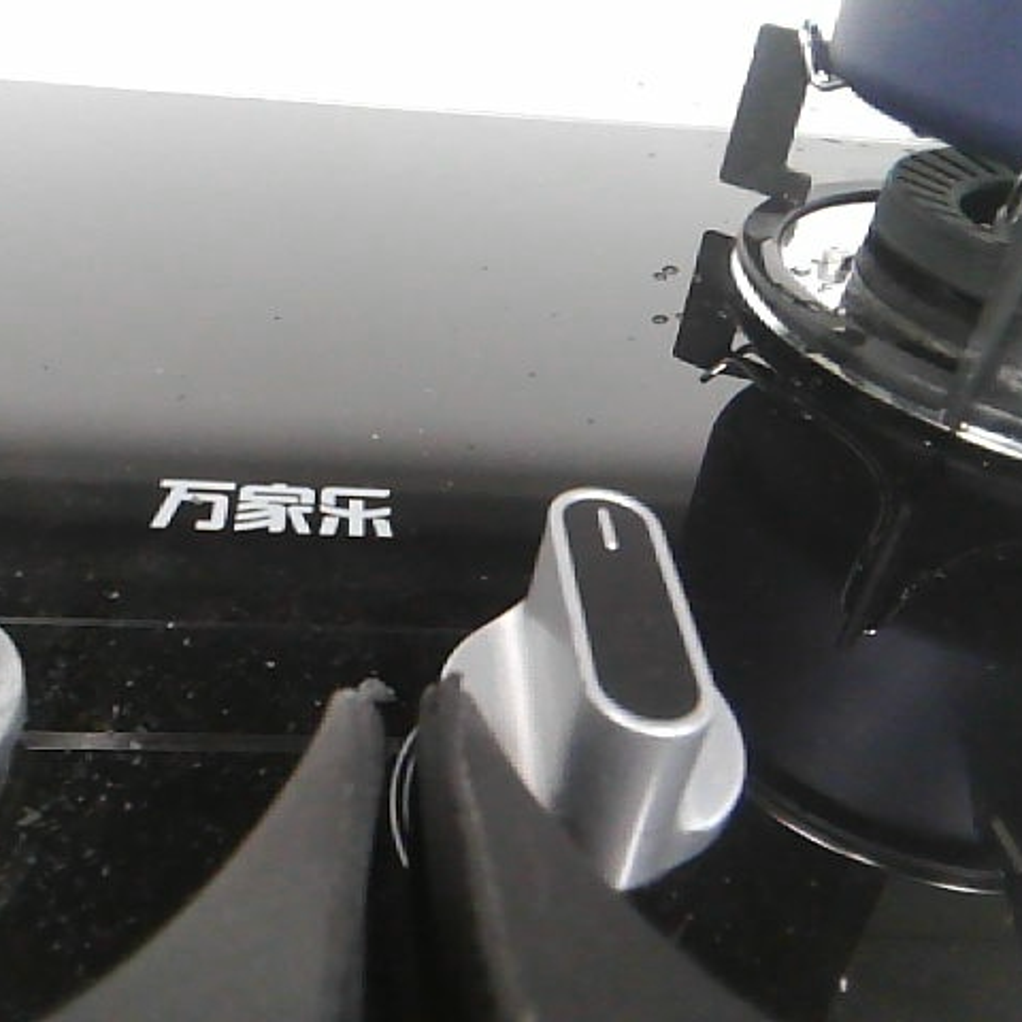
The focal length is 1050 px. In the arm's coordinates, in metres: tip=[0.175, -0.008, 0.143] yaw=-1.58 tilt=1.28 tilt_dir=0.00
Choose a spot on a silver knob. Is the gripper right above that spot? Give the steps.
Silver knob: pixel (616, 682)
Going straight down, the gripper lands at: (390, 939)
Gap right in the picture ≈ 0.025 m
Gap up in the picture ≈ 0.010 m
Picture right, in the arm's axes = (cos(yaw), sin(yaw)) = (cos(-1.58), sin(-1.58)) = (-0.009, -1.000)
Picture up, in the arm's axes = (-sin(yaw), cos(yaw)) = (1.000, -0.009)
Move = gap right · picture right + gap up · picture up = 0.025 · (-0.009, -1.000) + 0.010 · (1.000, -0.009) = (0.010, -0.025) m
Target = tip + move = (0.175, -0.008) + (0.010, -0.025) = (0.185, -0.033) m
Length of the move = √(0.010² + (-0.025)²) = 0.027 m
Lined up (within 0.02 m)? 0.027 ≥ 0.02, so no
